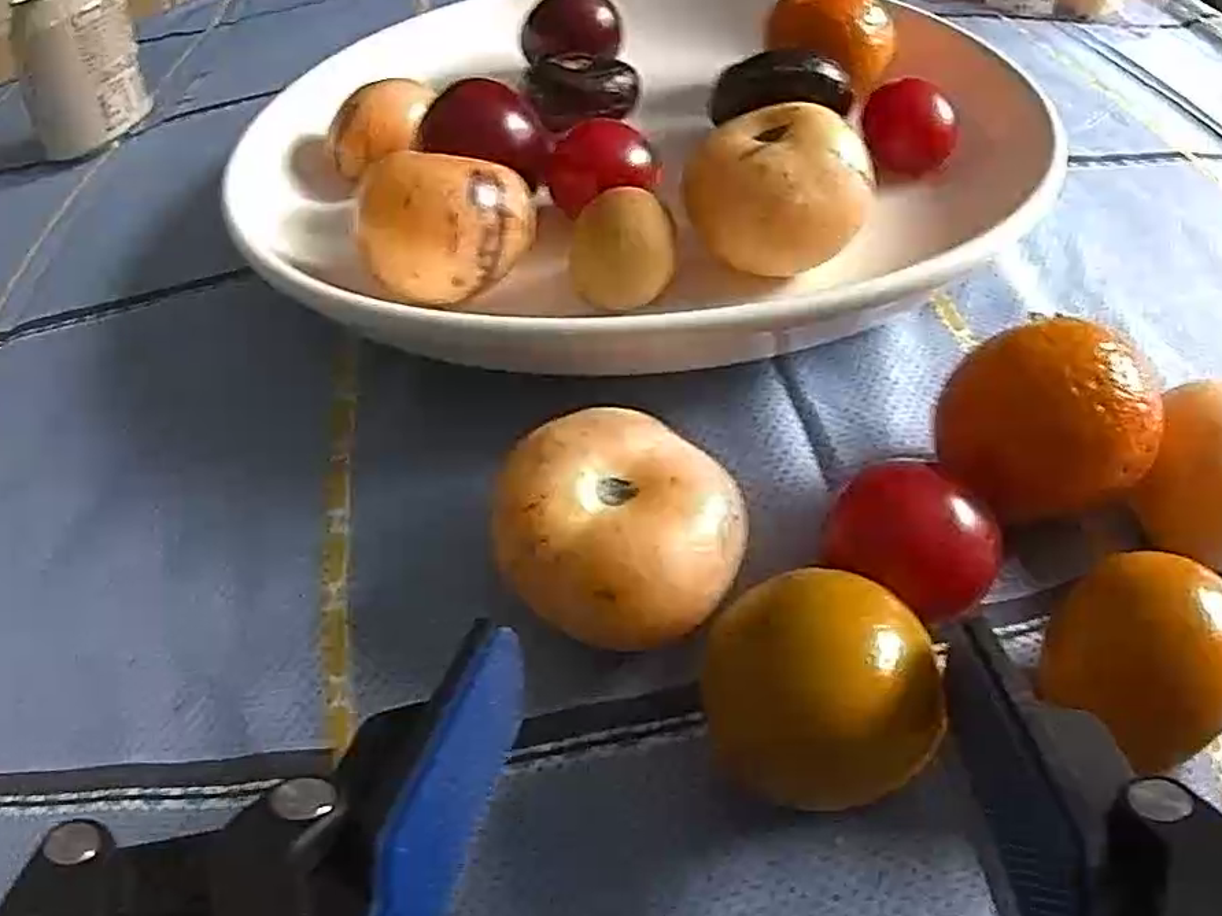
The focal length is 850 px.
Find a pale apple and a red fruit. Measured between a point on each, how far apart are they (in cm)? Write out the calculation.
Pale apple: at (620, 527), depth: about 13.5 cm
Red fruit: at (903, 527), depth: about 13.9 cm
Offset in the image plane: about 4.7 cm
Depth offset = 13.9 - 13.5 = 0.4 cm
Total distance = sqrt(offset in the image plane^2 + depth offset^2) = sqrt(4.7^2 + 0.4^2) = 4.7 cm
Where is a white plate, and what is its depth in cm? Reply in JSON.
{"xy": [285, 205], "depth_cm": 22.4}
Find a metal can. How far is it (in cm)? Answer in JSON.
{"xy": [72, 32], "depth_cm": 26.4}
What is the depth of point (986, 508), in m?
0.153
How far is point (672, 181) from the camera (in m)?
0.252
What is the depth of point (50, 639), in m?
0.139
